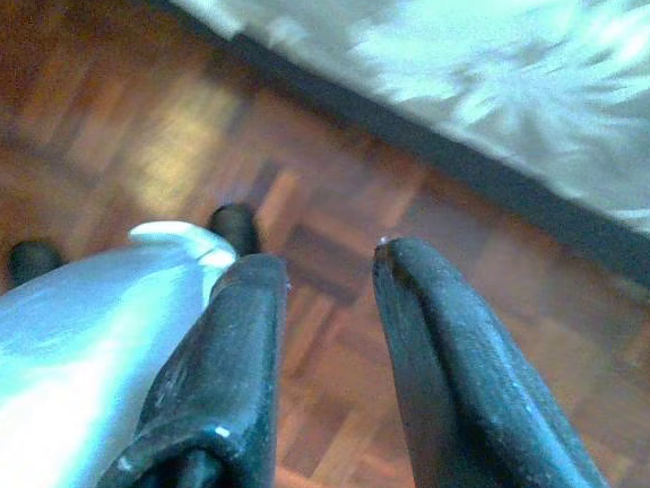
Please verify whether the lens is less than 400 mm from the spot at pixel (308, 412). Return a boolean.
False

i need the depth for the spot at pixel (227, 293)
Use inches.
2.9 in

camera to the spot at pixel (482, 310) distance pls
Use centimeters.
6.8 cm

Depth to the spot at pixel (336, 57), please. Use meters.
0.377 m

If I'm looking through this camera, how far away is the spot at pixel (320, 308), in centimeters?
66.3 cm

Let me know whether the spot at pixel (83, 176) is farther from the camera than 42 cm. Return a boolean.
True

